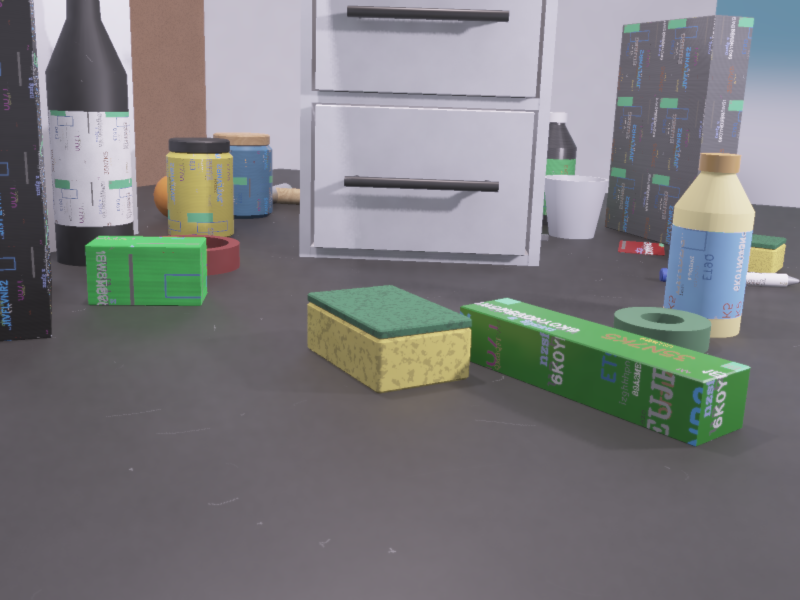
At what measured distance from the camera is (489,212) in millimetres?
901

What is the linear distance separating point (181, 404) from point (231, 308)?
0.729ft

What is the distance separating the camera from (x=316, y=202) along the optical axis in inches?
35.66

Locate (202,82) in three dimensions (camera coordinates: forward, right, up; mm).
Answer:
(2107, -487, 536)

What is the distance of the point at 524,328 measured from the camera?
54.1cm

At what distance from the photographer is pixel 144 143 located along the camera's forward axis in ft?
6.365

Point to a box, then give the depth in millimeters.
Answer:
(146, 271), 698 millimeters

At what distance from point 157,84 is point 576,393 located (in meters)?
1.679

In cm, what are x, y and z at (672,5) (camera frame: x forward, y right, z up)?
(519.9, 165.8, 179.2)

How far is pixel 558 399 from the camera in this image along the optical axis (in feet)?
1.704

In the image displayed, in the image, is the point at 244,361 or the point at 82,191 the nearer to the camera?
the point at 244,361

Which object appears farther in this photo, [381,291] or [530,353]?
[381,291]

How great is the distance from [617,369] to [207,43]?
3291 millimetres

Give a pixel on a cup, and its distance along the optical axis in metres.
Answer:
(573, 205), 1.092 metres

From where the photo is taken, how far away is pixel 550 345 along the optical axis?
526mm

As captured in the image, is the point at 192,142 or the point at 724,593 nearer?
the point at 724,593

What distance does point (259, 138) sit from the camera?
3.827ft

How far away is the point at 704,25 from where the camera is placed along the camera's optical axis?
100.4 centimetres

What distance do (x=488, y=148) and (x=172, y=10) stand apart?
53.13 inches
